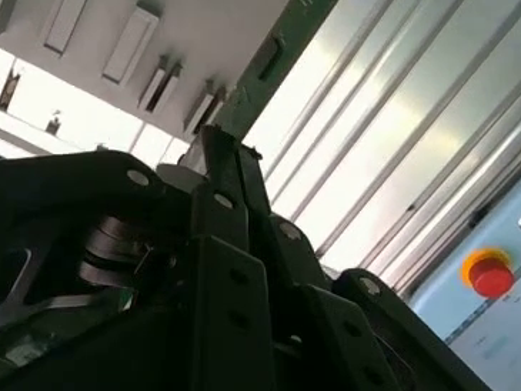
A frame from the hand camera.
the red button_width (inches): 1.1
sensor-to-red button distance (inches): 16.3
